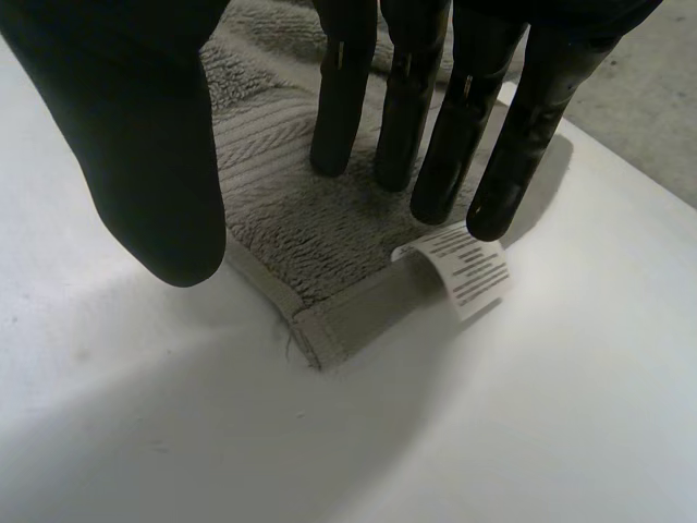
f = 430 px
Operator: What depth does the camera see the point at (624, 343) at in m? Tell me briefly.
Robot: The point at (624, 343) lies at roughly 0.202 m from the camera.
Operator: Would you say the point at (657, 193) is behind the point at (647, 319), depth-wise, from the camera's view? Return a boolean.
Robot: true
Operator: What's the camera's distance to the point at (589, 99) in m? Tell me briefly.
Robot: From the viewpoint of this photo, the point at (589, 99) is 0.529 m away.
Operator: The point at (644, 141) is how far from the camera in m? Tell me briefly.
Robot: The point at (644, 141) has a depth from the camera of 0.505 m.
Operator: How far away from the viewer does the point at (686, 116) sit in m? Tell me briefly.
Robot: Seen from the camera, the point at (686, 116) lies at a depth of 0.474 m.
